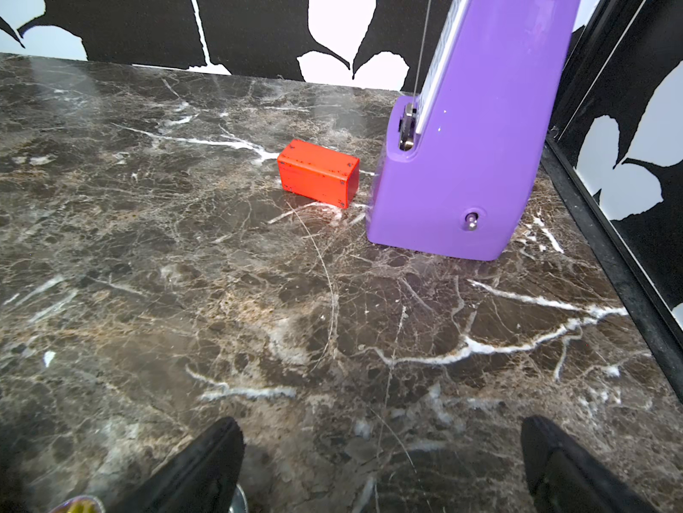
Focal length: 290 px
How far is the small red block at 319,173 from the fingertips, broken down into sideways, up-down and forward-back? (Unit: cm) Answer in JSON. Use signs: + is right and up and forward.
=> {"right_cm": -4.8, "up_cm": 4.7, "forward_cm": 16.2}
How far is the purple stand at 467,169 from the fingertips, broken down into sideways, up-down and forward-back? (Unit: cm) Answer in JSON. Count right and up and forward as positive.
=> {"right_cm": 5.1, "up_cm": 5.8, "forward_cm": 11.5}
